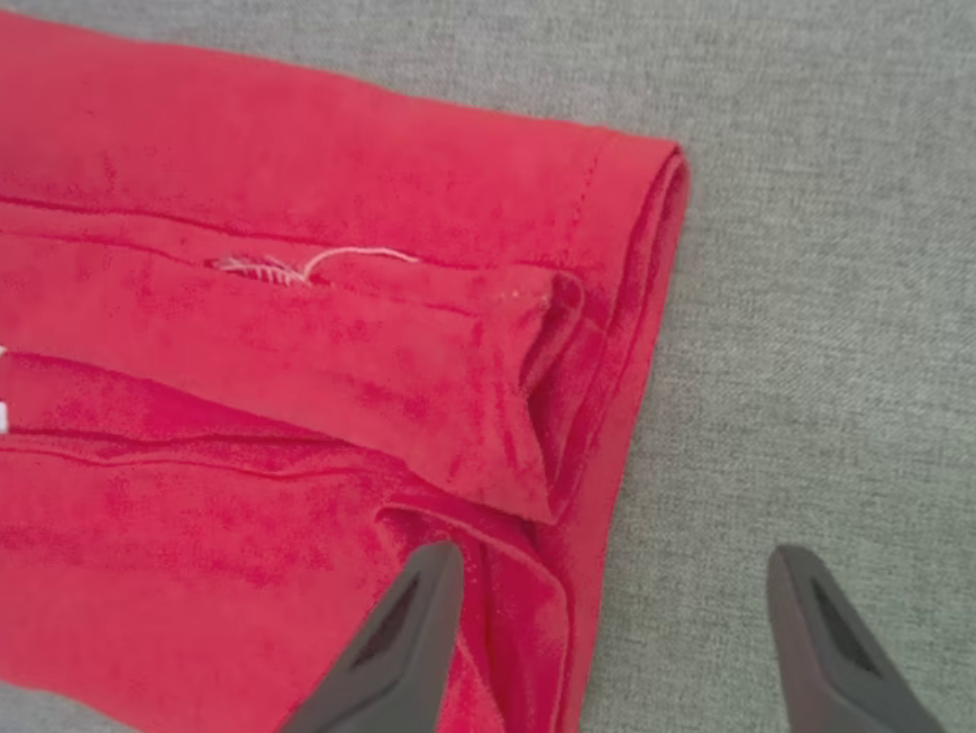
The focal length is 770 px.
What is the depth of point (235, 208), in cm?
15.8
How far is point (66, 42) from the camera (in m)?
0.17
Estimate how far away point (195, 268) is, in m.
0.16
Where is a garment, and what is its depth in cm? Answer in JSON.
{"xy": [114, 328], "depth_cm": 15.8}
